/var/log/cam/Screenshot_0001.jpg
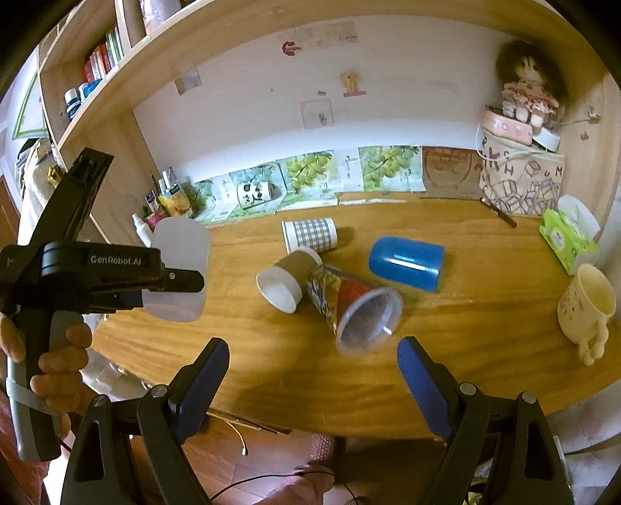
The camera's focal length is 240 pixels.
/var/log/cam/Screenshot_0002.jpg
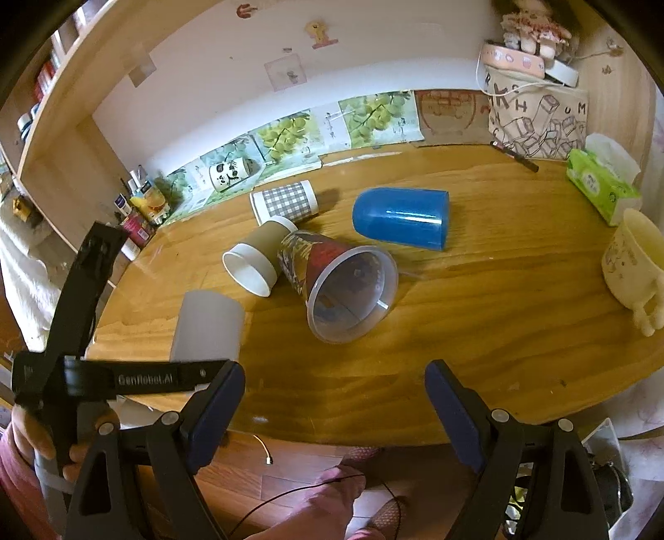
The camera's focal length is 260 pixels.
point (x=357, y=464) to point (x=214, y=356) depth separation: 56.4cm
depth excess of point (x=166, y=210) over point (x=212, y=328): 38.0cm
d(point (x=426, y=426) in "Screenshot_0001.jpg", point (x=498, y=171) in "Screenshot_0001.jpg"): 48.1cm
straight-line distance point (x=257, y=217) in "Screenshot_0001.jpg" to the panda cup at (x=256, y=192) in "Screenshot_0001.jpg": 7.1cm
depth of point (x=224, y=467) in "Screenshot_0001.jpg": 73.1cm
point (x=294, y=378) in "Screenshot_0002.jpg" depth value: 23.1cm
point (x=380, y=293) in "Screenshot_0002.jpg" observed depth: 23.8cm
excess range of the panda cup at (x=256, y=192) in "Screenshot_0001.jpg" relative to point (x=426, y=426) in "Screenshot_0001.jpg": 38.6cm
